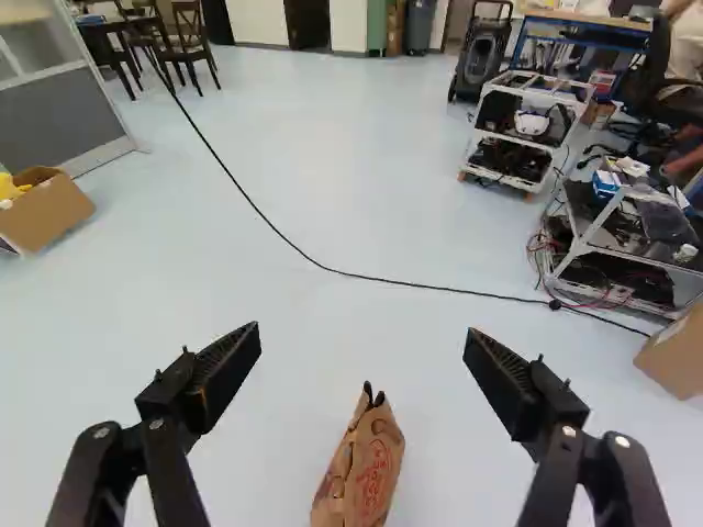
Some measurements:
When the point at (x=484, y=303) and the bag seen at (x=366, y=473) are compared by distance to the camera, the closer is the bag seen at (x=366, y=473).
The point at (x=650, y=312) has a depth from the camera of 124.5 centimetres.
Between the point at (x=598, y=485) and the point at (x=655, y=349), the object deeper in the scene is the point at (x=655, y=349).
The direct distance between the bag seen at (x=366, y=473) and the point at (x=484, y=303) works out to 93.9 centimetres.
